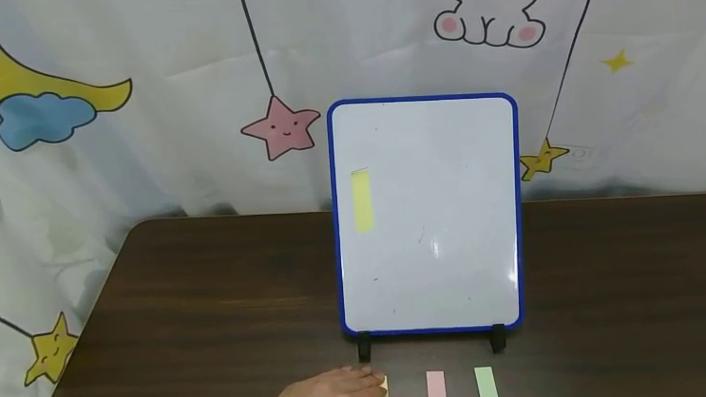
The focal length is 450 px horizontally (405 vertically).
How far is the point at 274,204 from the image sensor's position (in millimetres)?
691

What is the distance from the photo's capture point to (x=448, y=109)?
482 millimetres

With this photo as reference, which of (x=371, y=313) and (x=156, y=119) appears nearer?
(x=371, y=313)

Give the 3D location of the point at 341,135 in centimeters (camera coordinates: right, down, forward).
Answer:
(-1.2, -7.7, 49.7)

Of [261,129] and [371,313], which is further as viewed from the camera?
[261,129]

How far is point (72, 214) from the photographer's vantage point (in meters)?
0.61

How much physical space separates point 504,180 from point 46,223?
0.55m

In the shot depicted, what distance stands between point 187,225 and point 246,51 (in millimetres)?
351

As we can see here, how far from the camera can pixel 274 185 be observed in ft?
2.14

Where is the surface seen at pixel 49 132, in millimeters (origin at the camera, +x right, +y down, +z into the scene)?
(-364, -89, 574)

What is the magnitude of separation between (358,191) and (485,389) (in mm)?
280

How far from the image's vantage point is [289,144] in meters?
0.59

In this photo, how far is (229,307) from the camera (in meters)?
0.59

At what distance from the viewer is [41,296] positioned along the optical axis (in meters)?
0.54

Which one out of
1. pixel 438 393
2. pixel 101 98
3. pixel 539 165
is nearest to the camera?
pixel 438 393

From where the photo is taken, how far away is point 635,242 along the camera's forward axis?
0.56m

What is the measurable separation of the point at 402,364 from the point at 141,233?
1.464 ft

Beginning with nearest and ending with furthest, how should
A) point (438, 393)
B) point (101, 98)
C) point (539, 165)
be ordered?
1. point (438, 393)
2. point (101, 98)
3. point (539, 165)

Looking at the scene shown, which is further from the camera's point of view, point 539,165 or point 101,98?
point 539,165

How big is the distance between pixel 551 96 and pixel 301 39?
316mm

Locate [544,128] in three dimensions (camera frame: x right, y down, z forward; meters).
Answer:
(0.262, -0.107, 0.586)

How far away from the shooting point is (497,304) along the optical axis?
501mm

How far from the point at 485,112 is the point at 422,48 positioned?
0.11m
